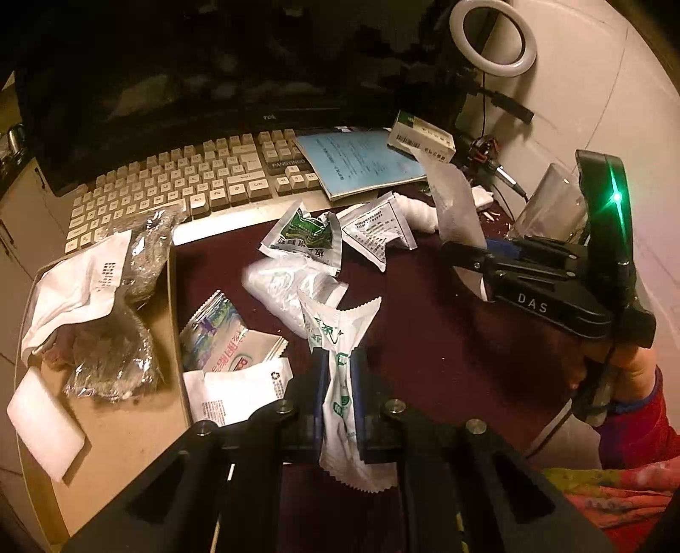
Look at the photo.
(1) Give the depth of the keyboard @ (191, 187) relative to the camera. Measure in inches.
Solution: Looks like 10.0 inches.
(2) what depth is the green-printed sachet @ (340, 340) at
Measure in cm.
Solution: 14.7 centimetres, roughly.
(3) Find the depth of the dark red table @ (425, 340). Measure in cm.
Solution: Estimated at 22.2 centimetres.
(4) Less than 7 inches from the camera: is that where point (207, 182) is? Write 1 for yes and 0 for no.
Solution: 0
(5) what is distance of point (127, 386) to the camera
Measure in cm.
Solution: Looks like 13.0 centimetres.
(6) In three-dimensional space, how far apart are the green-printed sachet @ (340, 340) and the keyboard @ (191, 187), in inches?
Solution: Around 9.9 inches.
